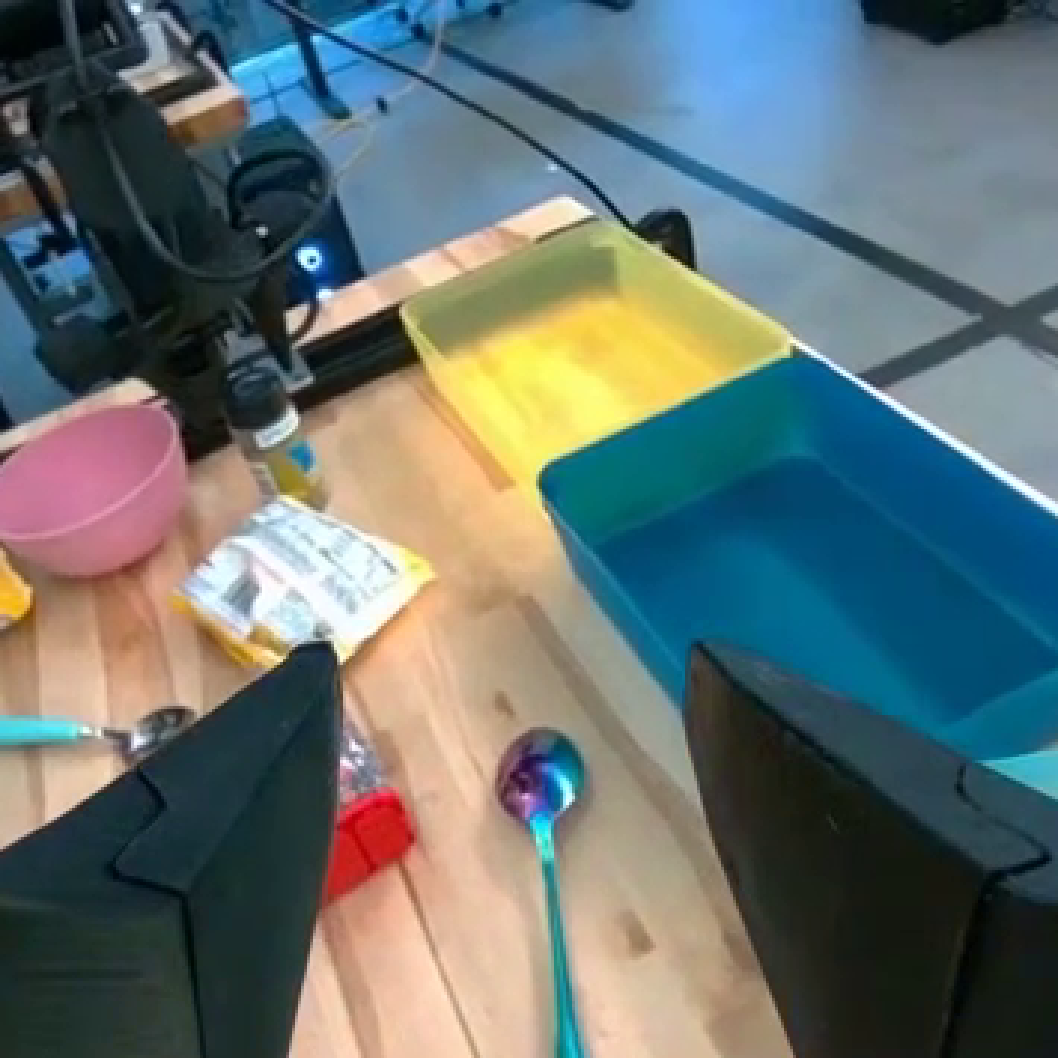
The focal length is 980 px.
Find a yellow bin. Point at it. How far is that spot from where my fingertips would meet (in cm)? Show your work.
Where the fingertips would meet: at (536, 699), depth ≈ 10.9 cm
Yellow bin: at (576, 338), depth ≈ 77.9 cm
Forward = object depth - fingertip depth = 77.9 - 10.9 = 67.0 cm
Right of the fingertips ≈ 9.7 cm
Down from the fingertips ≈ -17.4 cm
Straight-line distance = √(forward² + right² + down²) = √(67.0² + 9.7² + (-17.4)²) = 69.9 cm
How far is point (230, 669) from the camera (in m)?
0.596
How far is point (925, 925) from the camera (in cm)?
6.9
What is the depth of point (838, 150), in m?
2.715
